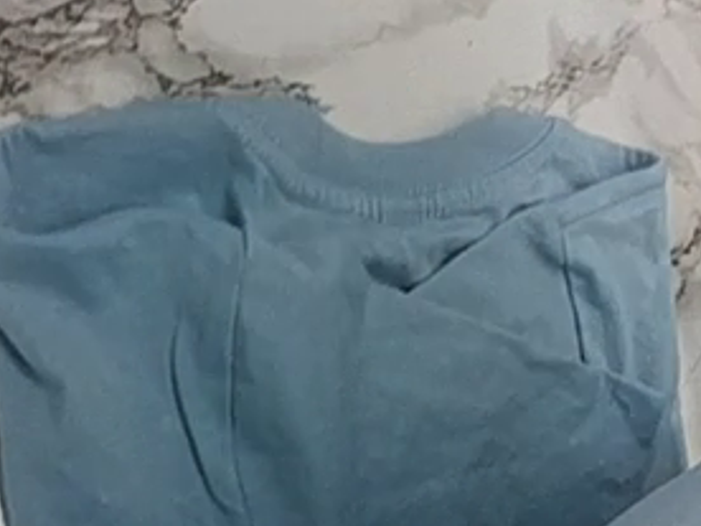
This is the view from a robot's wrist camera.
closest to cam between the point at (x=295, y=202) and the point at (x=34, y=240)? The point at (x=34, y=240).
Find which of the point at (x=313, y=118) and the point at (x=575, y=186) lies farther from the camera. The point at (x=575, y=186).
Is the point at (x=608, y=6) farther from the camera than the point at (x=486, y=194), or is it the other way around? The point at (x=608, y=6).
Please report the distance between the lens and the point at (x=481, y=59). Answer in cm. 32.8 centimeters.
If I drew a straight line from the point at (x=34, y=240) to the point at (x=481, y=59), how long would it be, in cm? 19.1 centimeters.
Kindly provide the distance between the point at (x=313, y=118) and the point at (x=575, y=186). Answer in cm. 11.7 centimeters.
